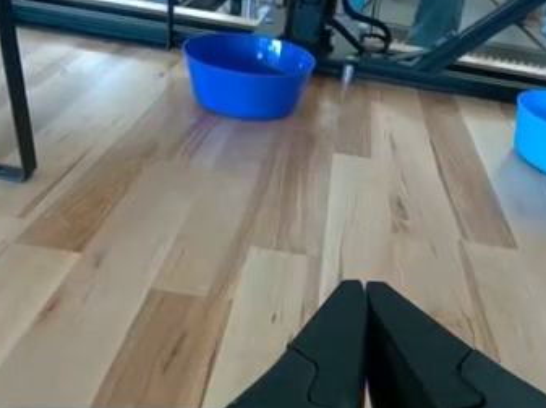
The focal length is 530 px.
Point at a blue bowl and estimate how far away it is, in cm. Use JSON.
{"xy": [245, 78], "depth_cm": 43.8}
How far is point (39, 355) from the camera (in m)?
0.229
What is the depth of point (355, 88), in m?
0.581
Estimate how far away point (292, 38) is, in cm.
59.1
